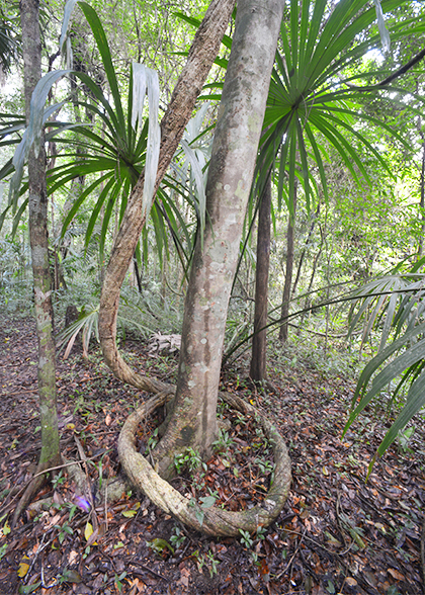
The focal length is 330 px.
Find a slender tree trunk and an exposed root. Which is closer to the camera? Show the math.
Slender tree trunk: at (262, 285), depth ~ 264.6 cm
Exposed root: at (187, 506), depth ~ 162.1 cm
Depths: 162.1 < 264.6
Closer to the camera: exposed root
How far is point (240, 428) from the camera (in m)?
2.209
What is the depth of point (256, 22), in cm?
162.8
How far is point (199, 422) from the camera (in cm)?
187.3
